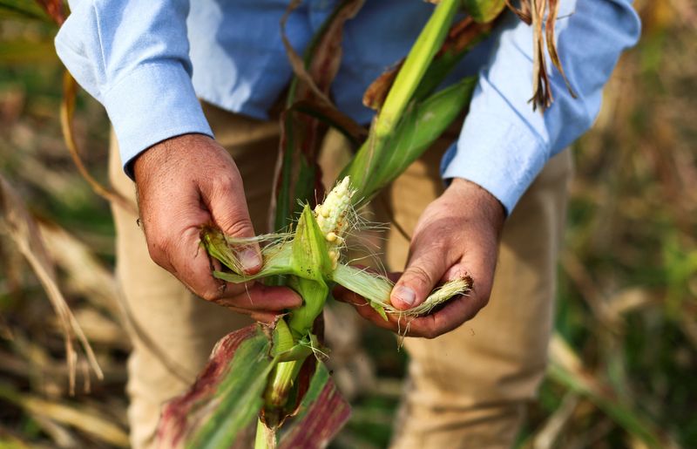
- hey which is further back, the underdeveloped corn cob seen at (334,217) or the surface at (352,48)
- the surface at (352,48)
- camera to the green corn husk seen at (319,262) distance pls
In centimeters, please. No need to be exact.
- around 86 centimeters
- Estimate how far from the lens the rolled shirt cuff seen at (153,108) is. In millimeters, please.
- around 881 millimeters
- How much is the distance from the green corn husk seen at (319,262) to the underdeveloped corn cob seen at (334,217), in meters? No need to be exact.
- around 0.04 meters
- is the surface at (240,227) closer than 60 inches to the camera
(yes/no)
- yes
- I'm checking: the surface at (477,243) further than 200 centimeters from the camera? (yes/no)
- no
